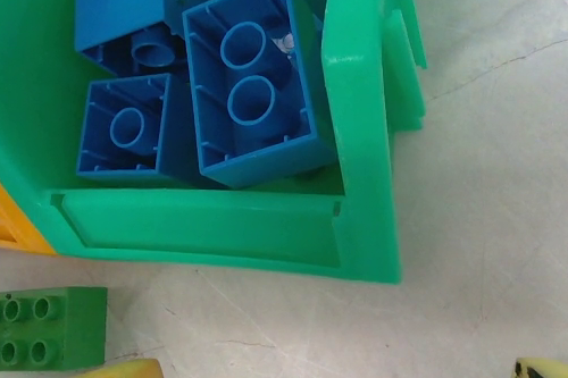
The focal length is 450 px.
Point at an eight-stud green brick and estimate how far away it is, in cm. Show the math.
Position in the image: (35, 330)
Opposite edges: (39, 290), (39, 369)
Apparent span = 369 - 290 = 79 px
Real span: about 3.0 cm
Distance from the camera = focal length * real span / apparent span = 450 * 3.0 / 79 = 17.1 cm
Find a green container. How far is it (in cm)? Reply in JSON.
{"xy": [324, 223], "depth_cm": 11.4}
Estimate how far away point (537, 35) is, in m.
0.15
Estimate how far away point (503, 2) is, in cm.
15.2
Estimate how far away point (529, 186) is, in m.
0.14
